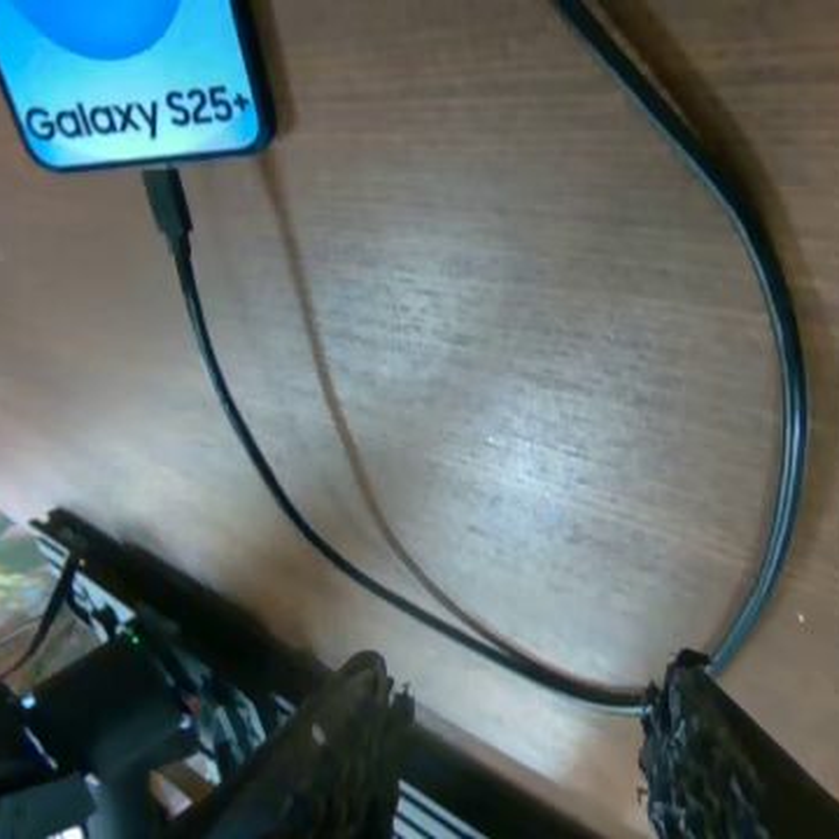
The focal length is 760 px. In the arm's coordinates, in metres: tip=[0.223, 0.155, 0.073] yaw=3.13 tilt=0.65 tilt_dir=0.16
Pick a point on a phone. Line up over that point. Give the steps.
Phone: pixel (129, 73)
Going straight down, the gripper lands at: (781, 423)
Offset right in the picture ≈ -0.196 m
Offset up in the picture ≈ 0.054 m
Picture right, in the arm's axes = (cos(yaw), sin(yaw)) = (cos(3.13), sin(3.13)) = (-1.000, 0.012)
Picture up, in the arm's axes = (-sin(yaw), cos(yaw)) = (-0.012, -1.000)
Move = offset right * picture right + offset up * picture up = -0.196 * (-1.000, 0.012) + 0.054 * (-0.012, -1.000) = (0.195, -0.056) m
Goal = tip + move = (0.223, 0.155) + (0.195, -0.056) = (0.418, 0.099) m
Distance to move = sqrt(0.195^2 + (-0.056)^2) = 0.203 m
Lined up to begin with (within 0.02 m)? 0.203 >= 0.02, so no
